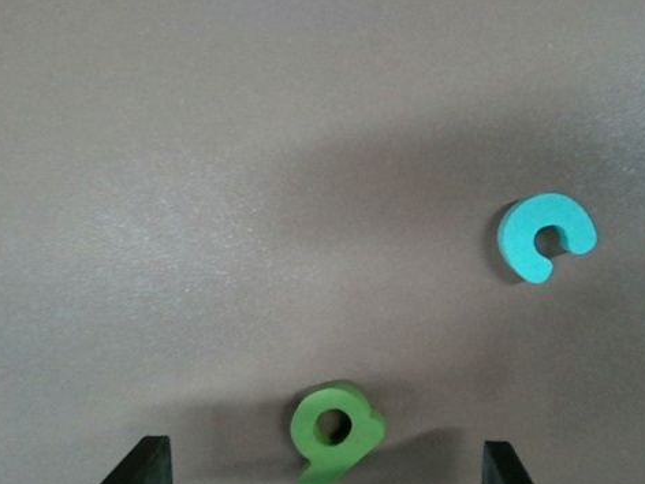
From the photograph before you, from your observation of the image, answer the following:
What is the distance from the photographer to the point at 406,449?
0.521 feet

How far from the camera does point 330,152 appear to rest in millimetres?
157

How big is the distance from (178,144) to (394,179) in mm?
65

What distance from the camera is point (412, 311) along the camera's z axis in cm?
15.7

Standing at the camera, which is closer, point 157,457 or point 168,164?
point 157,457

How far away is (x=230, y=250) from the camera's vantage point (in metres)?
0.162

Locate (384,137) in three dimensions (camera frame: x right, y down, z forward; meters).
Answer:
(0.018, -0.030, 0.155)

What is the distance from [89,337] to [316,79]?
104 millimetres

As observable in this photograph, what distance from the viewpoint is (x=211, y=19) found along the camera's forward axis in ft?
0.522

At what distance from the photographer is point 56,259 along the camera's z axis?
168 millimetres

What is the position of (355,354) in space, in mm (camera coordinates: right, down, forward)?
(10, 34, 159)

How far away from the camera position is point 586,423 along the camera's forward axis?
15.2 cm

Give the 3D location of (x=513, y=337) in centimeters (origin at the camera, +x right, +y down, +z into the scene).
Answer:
(5.7, 2.8, 15.4)

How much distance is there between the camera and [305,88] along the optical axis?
15.7 cm

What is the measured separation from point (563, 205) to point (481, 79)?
43mm

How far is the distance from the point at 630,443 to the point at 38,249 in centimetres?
19.0

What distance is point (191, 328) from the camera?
0.164 metres

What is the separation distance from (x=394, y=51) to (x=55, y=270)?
0.399ft

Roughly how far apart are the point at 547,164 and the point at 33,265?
6.22 inches
